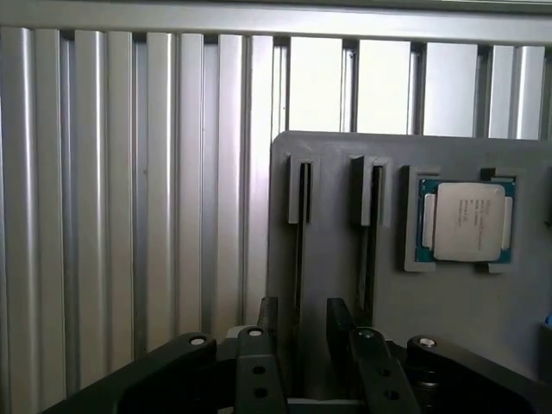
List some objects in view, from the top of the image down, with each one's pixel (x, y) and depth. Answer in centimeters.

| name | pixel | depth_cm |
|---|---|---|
| gray plastic tray | [342, 206] | 19.2 |
| silver computer processor | [469, 217] | 18.0 |

